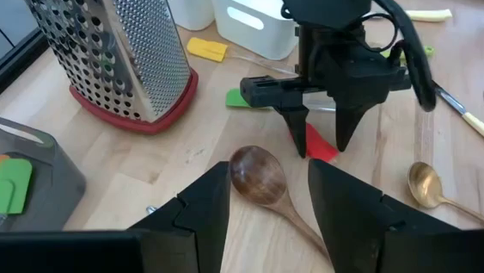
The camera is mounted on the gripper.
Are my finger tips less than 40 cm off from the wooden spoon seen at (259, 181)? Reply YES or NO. YES
